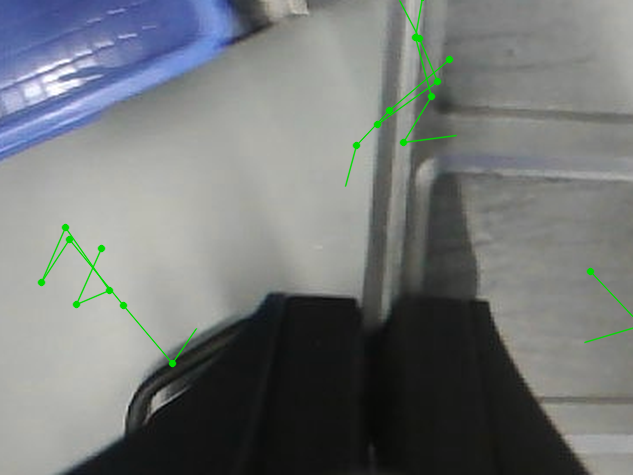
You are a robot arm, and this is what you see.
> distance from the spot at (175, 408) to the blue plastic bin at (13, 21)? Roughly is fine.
Around 95 centimetres.
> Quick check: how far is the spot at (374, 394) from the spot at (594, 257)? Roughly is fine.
Around 6 centimetres.
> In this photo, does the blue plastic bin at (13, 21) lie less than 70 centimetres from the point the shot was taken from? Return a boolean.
False
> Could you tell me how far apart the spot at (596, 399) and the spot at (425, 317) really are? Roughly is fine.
Around 6 centimetres.
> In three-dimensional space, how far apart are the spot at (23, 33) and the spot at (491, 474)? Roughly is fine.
Around 97 centimetres.
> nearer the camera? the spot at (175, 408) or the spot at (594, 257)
The spot at (175, 408).
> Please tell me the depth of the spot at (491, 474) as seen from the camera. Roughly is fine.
Around 8 centimetres.
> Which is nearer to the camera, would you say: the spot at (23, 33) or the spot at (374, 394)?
The spot at (374, 394).
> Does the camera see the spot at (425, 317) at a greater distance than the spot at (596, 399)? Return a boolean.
False
